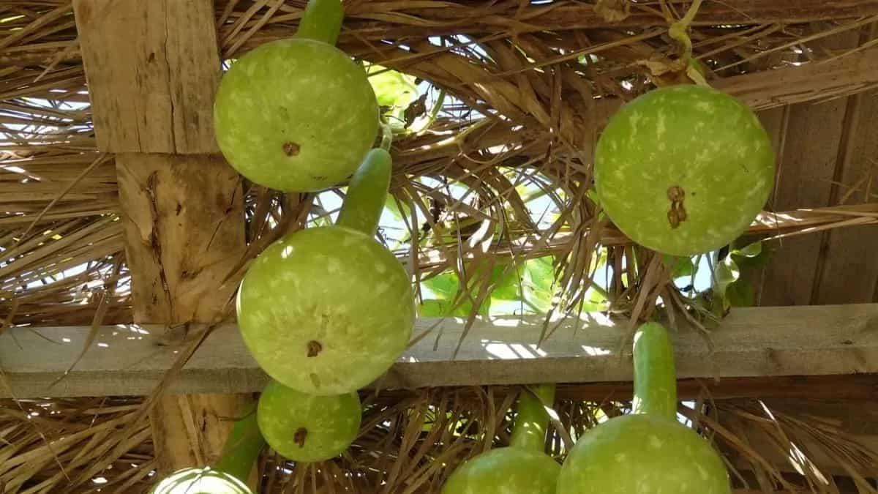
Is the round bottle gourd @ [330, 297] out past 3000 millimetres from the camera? No.
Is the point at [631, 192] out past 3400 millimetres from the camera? No.
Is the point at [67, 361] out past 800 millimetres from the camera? Yes.
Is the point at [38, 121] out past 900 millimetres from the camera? Yes.
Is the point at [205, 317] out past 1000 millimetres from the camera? Yes.
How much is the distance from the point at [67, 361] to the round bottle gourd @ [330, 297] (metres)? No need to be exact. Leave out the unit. 0.56
